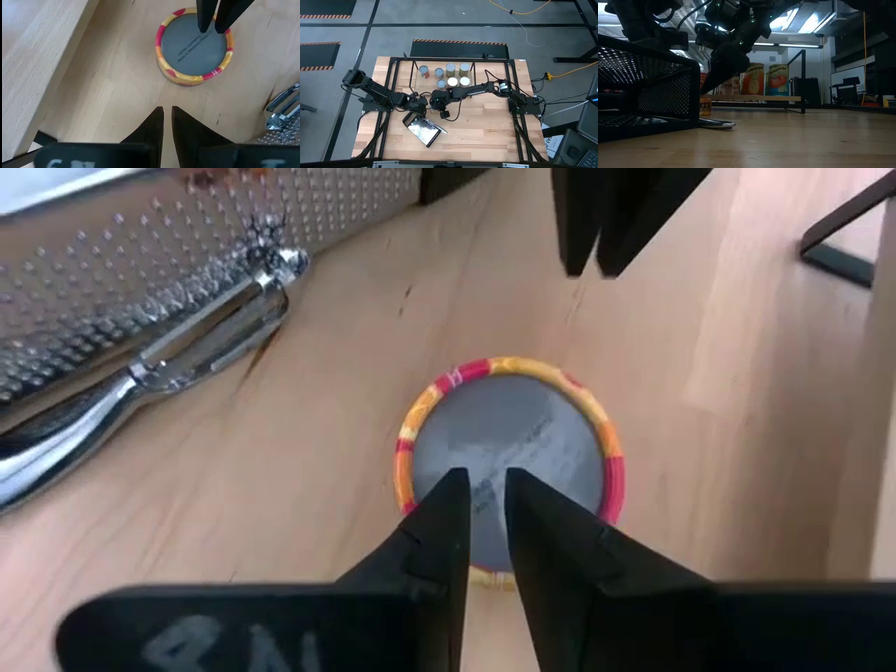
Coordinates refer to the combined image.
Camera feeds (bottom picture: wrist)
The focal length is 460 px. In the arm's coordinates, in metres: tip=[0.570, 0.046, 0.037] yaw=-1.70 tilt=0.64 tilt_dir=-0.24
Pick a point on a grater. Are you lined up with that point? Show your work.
Grater: pixel (167, 252)
Where the gripper would land if lowered straight down: (472, 508)
Error right in the image ≈ -0.084 m
Error up in the image ≈ 0.061 m
Image right, in the arm's axes = (cos(yaw), sin(yaw)) = (cos(-1.70), sin(-1.70)) = (-0.129, -0.992)
Image up, in the arm's axes = (-sin(yaw), cos(yaw)) = (0.992, -0.129)
Move = error right × image right + error up × image up = -0.084 × (-0.129, -0.992) + 0.061 × (0.992, -0.129) = (0.071, 0.075) m
New position = tip + move = (0.570, 0.046) + (0.071, 0.075) = (0.641, 0.121) m
Length of the move = √(0.071² + 0.075²) = 0.103 m
Lined up (within 0.02 m)? 0.103 ≥ 0.02, so no
